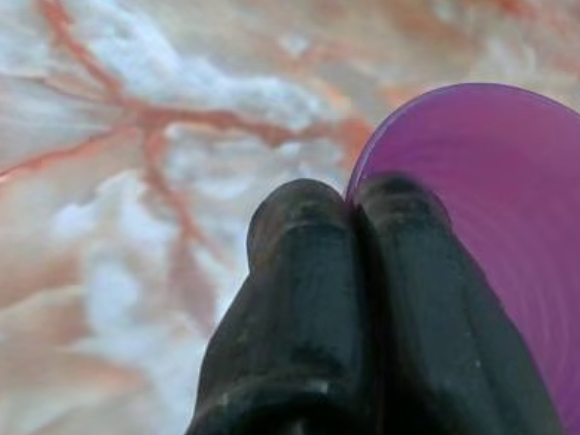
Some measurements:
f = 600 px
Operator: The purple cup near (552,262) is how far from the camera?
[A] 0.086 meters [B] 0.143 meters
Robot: [B] 0.143 meters
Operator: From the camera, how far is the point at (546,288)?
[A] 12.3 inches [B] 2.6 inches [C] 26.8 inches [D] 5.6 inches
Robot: [D] 5.6 inches
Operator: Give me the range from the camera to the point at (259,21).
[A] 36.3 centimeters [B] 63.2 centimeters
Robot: [A] 36.3 centimeters
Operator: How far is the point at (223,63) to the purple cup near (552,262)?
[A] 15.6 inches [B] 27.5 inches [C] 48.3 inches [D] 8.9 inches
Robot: [D] 8.9 inches
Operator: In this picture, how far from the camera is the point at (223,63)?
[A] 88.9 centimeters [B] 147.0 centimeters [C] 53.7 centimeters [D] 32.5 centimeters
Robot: [D] 32.5 centimeters
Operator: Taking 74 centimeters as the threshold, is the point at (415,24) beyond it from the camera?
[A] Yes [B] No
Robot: [B] No
